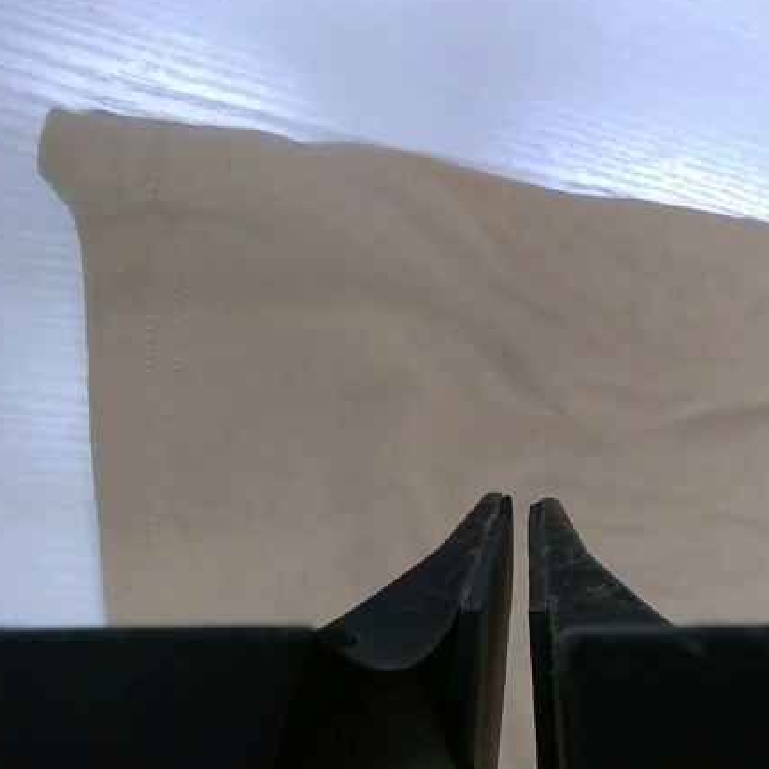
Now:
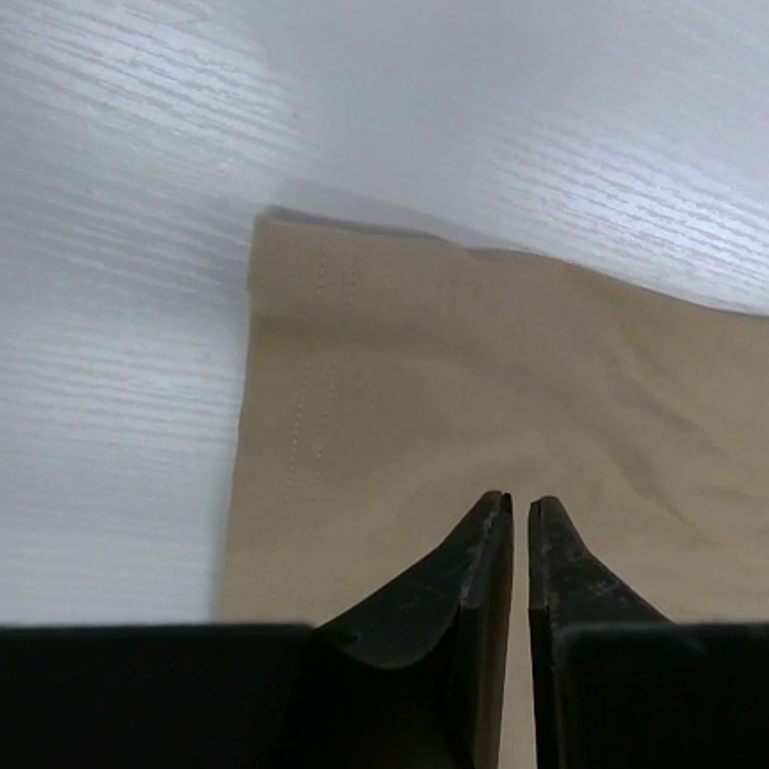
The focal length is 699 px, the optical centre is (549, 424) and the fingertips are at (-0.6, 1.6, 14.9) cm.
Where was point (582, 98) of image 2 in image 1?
out of view
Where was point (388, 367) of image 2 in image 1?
[232, 271]
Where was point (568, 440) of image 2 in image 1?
[438, 341]
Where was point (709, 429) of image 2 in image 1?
[588, 323]
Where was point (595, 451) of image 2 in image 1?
[468, 351]
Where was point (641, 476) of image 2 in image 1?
[518, 374]
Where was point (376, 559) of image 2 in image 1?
[261, 480]
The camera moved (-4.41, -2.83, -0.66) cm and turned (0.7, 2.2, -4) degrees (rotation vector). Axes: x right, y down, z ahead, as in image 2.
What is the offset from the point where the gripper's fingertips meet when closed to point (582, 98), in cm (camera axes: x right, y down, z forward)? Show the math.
Same point in image 1: out of view, so can't triangulate
Depth ≈ 16.7 cm
Right of the camera = (x - centre x) × depth / focal length = (582 - 549) × 16.7 / 699 = 0.8 cm
Down from the camera = (y - centre y) × depth / focal length = (98 - 424) × 16.7 / 699 = -7.8 cm
From the fingertips = (right, down, depth) - fingertips = (0.8, -7.8, 16.7) - (-0.6, 1.6, 14.9) = (1.4, -9.4, 1.8) cm
Is that point where the fingertips would close? no
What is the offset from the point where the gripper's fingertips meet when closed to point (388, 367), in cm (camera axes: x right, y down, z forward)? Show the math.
Same point in image 1: (232, 271)
Lens distortion: small
With the camera's turn undone = (232, 271) rotated by (-0.7, -2.2, 4) degrees = (211, 254)
Parallax in x = 211 - 388 = -177 px
Pixels from centre = 211 - 549 = -338 px
Depth = (focal length × move right - pixels from centre × move ahead) / parallax = (699 × (-4.41) - (-338) × (-0.66)) / (-177) = (-3082.59 - 223.08) / (-177) = -3305.67 / (-177) = 18.7 cm
Right of the camera = (x - centre x) × depth / focal length = (388 - 549) × 18.7 / 699 = -4.3 cm
Down from the camera = (y - centre y) × depth / focal length = (367 - 424) × 18.7 / 699 = -1.5 cm
From the fingertips = (right, down, depth) - fingertips = (-4.3, -1.5, 18.7) - (-0.6, 1.6, 14.9) = (-3.7, -3.1, 3.8) cm
Is that point where the fingertips would close? no
